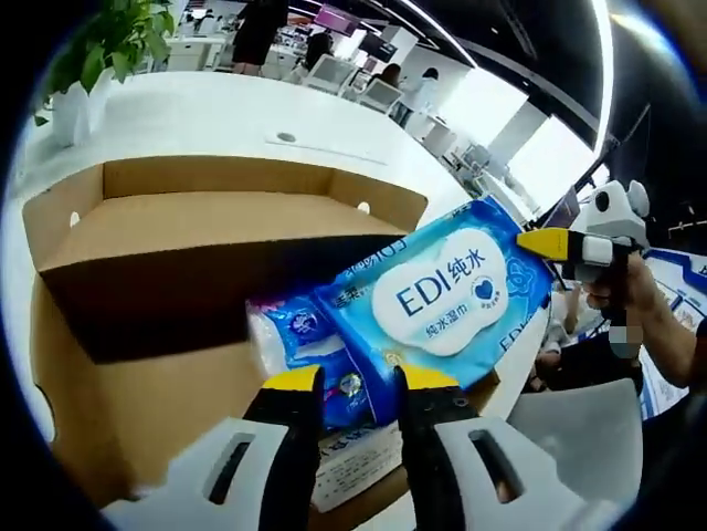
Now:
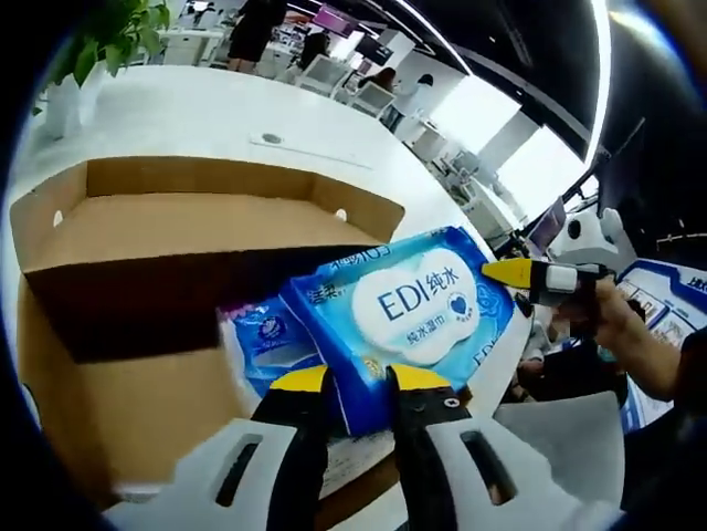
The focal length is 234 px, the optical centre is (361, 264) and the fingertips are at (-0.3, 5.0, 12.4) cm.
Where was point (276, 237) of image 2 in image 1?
[301, 228]
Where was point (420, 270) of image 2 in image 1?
[441, 258]
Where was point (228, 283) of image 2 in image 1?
[254, 276]
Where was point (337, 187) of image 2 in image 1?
[357, 180]
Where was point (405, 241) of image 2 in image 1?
[429, 226]
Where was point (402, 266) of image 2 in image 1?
[423, 256]
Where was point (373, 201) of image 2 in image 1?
[395, 193]
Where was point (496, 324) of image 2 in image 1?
[527, 305]
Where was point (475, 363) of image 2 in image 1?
[502, 349]
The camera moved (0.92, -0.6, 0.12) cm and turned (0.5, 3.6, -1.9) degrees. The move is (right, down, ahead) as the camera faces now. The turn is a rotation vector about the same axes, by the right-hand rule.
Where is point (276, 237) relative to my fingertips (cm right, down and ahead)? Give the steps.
In image 1: (301, 228)
Lens distortion: too large to triangulate
Depth: about 15.3 cm
Right of the camera: about -5.9 cm
Down from the camera: about -1.9 cm
From the fingertips = (right, down, depth) - fingertips = (-5.9, -1.9, 15.3) - (-0.3, 5.0, 12.4) = (-5.6, -6.9, 2.9) cm
Between the fingers? no
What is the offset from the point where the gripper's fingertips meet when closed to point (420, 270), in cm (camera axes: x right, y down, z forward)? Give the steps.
In image 1: (441, 258)
Lens distortion: too large to triangulate
Depth: about 16.5 cm
Right of the camera = (x - centre x) * depth / focal length = (420 - 361) * 16.5 / 234 = 4.2 cm
Down from the camera = (y - centre y) * depth / focal length = (270 - 264) * 16.5 / 234 = 0.4 cm
From the fingertips = (right, down, depth) - fingertips = (4.2, 0.4, 16.5) - (-0.3, 5.0, 12.4) = (4.5, -4.6, 4.1) cm
Between the fingers? no
